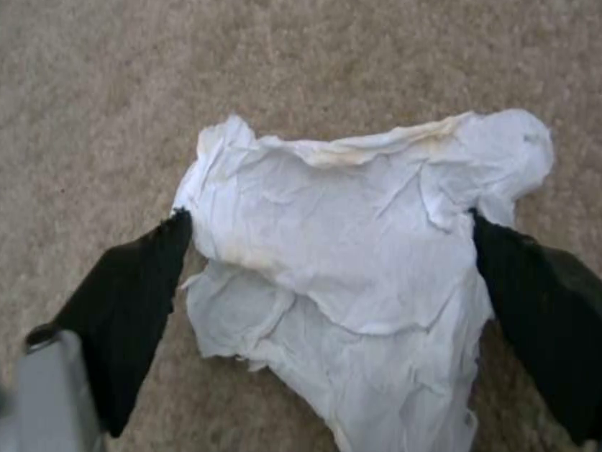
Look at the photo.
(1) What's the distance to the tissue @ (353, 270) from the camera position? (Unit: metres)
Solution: 0.12 m
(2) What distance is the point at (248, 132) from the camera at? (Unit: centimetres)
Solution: 14 cm
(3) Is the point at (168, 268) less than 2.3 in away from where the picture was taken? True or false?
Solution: false
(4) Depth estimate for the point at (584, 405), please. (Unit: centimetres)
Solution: 8 cm
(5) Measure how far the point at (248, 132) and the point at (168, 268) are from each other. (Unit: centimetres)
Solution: 5 cm
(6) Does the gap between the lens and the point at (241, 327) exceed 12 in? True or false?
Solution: false
